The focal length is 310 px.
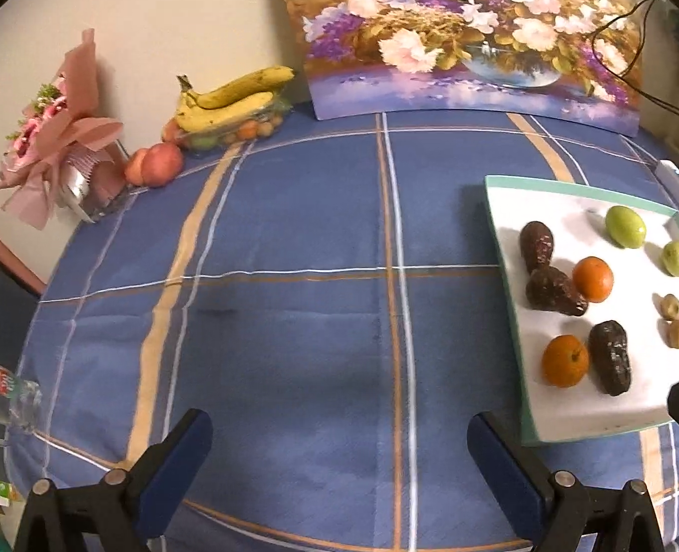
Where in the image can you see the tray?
(497,229)

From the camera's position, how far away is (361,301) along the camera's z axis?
23.6 centimetres

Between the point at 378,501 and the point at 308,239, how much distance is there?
0.22 metres

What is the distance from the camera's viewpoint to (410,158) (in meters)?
0.32

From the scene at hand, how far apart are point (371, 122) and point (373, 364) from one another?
1.105 ft

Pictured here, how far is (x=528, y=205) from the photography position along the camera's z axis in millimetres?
258

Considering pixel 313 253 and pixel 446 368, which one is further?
pixel 313 253

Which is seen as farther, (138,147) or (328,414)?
(138,147)

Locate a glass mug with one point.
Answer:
[7, 404]

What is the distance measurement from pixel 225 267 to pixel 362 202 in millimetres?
148

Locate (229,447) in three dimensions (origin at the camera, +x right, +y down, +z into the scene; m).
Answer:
(-0.081, 0.121, 0.186)

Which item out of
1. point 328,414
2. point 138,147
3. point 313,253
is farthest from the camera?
point 138,147

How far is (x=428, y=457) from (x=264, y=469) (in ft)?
0.36

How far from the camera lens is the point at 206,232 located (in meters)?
0.32

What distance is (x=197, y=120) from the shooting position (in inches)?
15.86

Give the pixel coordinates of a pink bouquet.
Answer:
(57, 134)

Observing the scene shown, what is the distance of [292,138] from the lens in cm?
40.9

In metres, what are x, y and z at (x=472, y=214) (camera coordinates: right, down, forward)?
(0.122, -0.060, 0.264)

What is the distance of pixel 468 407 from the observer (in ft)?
0.57

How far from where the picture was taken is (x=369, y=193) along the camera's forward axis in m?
0.30
